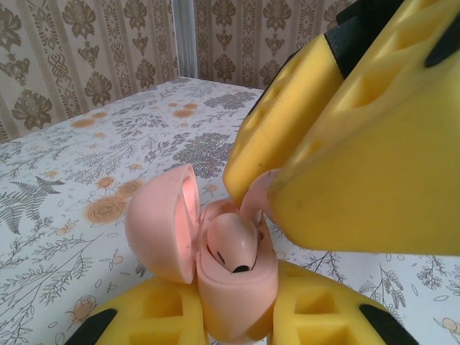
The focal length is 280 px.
> Any idea how wide the earbud at (232, 233) is?
1.2 cm
> Tell me the distance from the viewpoint to the lid at (162, 218).
[A] 9.3 cm [B] 3.9 cm [C] 6.0 cm [D] 2.6 cm
C
